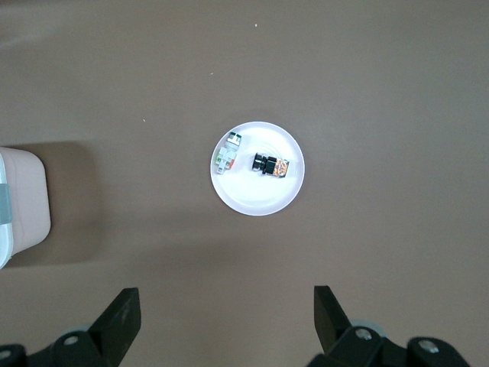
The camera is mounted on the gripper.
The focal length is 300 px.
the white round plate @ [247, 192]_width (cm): 18.5
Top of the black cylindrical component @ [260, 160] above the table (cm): 2.9
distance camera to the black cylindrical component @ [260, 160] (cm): 56.8
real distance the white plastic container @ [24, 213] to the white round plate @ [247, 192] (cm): 41.2
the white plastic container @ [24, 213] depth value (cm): 53.0
